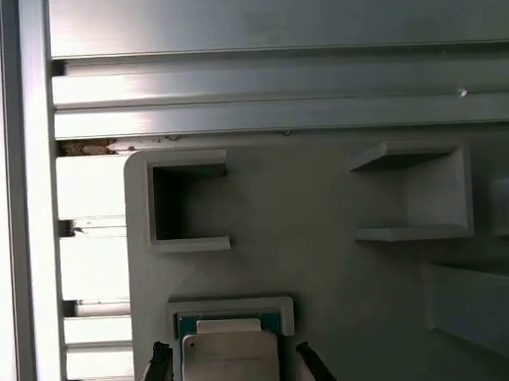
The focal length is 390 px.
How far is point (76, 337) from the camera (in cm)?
19.3
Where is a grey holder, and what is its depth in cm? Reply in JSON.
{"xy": [434, 168], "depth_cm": 16.1}
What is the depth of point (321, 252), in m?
0.185
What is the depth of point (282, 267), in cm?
18.6
